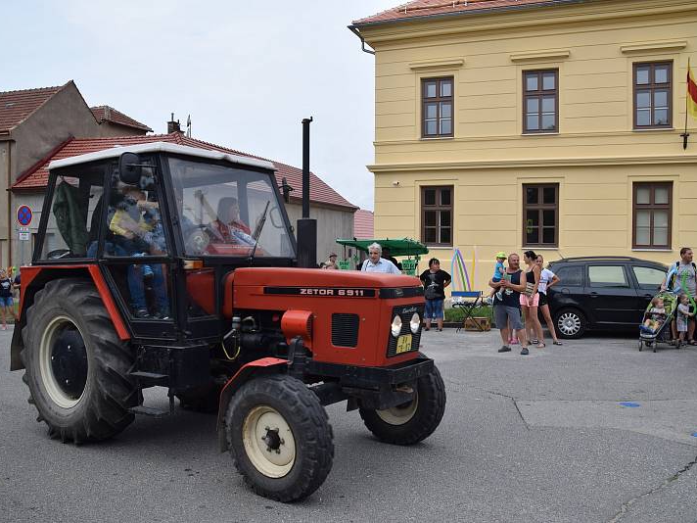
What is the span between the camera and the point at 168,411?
17.6ft

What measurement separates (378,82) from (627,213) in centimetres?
819

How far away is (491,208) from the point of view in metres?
20.2

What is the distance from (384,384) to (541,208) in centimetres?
1627

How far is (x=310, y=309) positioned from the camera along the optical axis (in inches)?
195

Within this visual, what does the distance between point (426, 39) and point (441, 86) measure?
147 centimetres

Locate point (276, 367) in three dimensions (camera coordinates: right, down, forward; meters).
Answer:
(-0.49, 0.73, 4.75)

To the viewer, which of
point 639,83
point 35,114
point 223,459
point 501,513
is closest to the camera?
point 501,513

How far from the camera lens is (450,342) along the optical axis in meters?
12.8

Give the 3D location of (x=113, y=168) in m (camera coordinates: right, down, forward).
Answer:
(-1.93, -0.76, 5.69)

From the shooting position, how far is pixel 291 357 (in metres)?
4.89

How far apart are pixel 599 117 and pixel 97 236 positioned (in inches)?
660

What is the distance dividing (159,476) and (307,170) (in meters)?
2.92

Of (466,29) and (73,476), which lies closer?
(73,476)

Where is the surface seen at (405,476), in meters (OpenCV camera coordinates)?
(0.41, 1.55, 5.00)

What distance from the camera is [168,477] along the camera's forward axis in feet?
16.4

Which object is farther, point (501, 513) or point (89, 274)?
point (89, 274)

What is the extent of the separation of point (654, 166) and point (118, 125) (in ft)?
76.2

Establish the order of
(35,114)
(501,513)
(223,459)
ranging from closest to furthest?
(501,513), (223,459), (35,114)

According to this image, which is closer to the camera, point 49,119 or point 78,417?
point 78,417

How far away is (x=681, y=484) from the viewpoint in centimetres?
483

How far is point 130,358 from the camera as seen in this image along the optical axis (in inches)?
218

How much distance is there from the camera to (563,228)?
19.7 m
